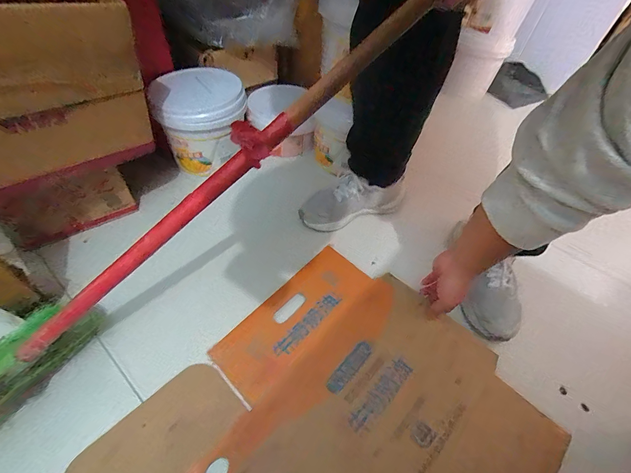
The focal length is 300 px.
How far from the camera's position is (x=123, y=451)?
1.312 ft

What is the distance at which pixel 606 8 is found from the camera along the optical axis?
1.014 m

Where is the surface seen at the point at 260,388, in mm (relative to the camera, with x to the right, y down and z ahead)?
(-85, 237, 468)

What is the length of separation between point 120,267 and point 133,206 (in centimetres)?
41.0

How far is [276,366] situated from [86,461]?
263mm

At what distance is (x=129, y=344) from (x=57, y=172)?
0.296 m

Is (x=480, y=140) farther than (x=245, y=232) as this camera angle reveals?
Yes

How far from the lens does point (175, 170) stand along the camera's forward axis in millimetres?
751

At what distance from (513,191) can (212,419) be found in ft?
1.618

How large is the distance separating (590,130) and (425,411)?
406 mm

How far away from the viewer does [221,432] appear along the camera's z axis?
1.411 ft

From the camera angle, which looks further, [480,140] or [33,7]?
[480,140]

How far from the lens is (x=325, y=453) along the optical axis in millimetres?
416

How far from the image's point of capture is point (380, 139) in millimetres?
590

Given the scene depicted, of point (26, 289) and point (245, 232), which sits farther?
point (245, 232)

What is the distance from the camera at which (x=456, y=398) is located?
455mm

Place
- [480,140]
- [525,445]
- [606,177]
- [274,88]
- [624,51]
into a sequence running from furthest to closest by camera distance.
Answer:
[480,140] > [274,88] > [525,445] > [606,177] > [624,51]

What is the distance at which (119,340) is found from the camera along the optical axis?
50.3cm

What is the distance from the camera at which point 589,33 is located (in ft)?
3.457

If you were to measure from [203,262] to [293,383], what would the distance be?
0.302 meters

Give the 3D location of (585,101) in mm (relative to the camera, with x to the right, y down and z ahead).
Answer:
(207, -104, 232)

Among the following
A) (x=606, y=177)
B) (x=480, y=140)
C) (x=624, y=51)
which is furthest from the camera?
(x=480, y=140)

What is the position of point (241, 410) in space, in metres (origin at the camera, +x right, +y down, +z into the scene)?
(-0.111, 0.259, 0.449)
